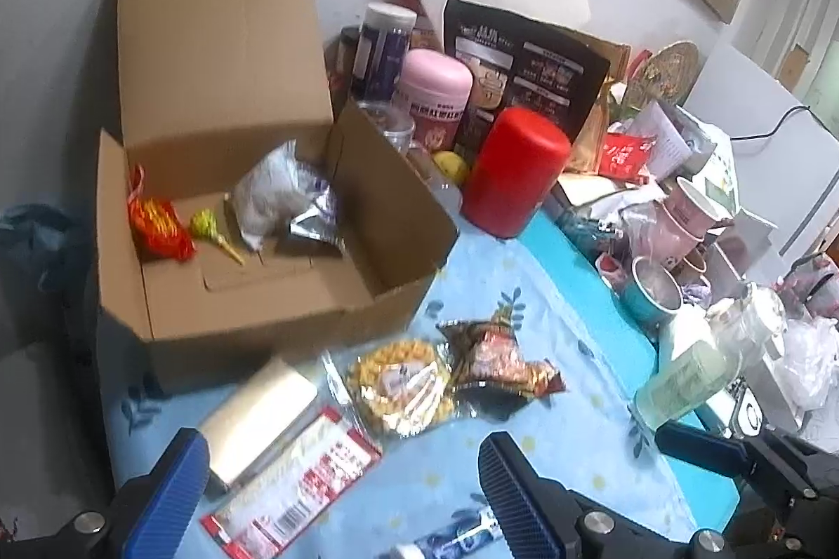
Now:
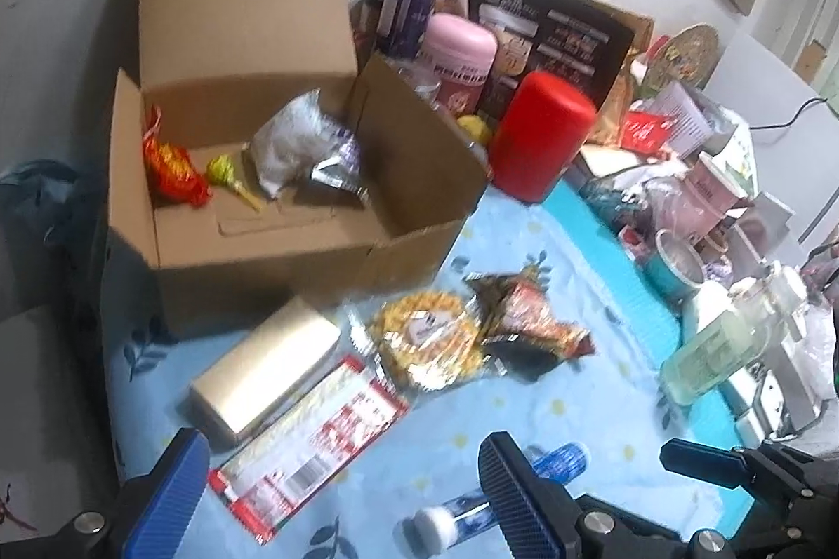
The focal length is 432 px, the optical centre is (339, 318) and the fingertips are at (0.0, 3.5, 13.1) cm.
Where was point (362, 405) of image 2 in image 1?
[340, 454]
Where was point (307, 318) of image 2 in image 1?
[287, 375]
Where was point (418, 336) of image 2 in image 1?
[391, 387]
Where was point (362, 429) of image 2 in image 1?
[340, 475]
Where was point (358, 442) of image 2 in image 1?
[337, 488]
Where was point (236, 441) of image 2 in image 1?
[227, 489]
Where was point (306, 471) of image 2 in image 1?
[291, 515]
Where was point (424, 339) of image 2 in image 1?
[397, 389]
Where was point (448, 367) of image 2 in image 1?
[420, 414]
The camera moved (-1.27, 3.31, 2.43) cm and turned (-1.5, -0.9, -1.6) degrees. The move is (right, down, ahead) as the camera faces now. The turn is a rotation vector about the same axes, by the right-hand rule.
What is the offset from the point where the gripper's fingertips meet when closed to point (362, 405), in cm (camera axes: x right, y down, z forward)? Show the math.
Same point in image 1: (340, 454)
Lens distortion: too large to triangulate
Depth ≈ 28.6 cm
Right of the camera = (x - centre x) × depth / focal length = (362 - 339) × 28.6 / 432 = 1.5 cm
Down from the camera = (y - centre y) × depth / focal length = (405 - 318) × 28.6 / 432 = 5.8 cm
Offset = (right, down, depth) - fingertips = (1.5, 5.8, 28.6) - (0.0, 3.5, 13.1) = (1.5, 2.3, 15.5) cm
Between the fingers? no
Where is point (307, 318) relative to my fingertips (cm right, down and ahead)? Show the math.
Same point in image 1: (287, 375)
Lens distortion: small
Without the rotation = (287, 375) rotated by (1.5, 0.9, 1.6) degrees = (293, 362)
Shift in y = 362 - 318 = 44 px
Pixels from centre = 362 - 318 = 44 px
Depth = (focal length × move down - pixels from centre × move ahead) / shift = (432 × 3.31 - 44 × 2.43) / 44 = (1429.92 - 106.92) / 44 = 1323 / 44 = 30.1 cm
Right of the camera = (x - centre x) × depth / focal length = (307 - 339) × 30.1 / 432 = -2.2 cm
Down from the camera = (y - centre y) × depth / focal length = (318 - 318) × 30.1 / 432 = 0.0 cm
Offset = (right, down, depth) - fingertips = (-2.2, 0.0, 30.1) - (0.0, 3.5, 13.1) = (-2.2, -3.5, 17.0) cm
Between the fingers? no
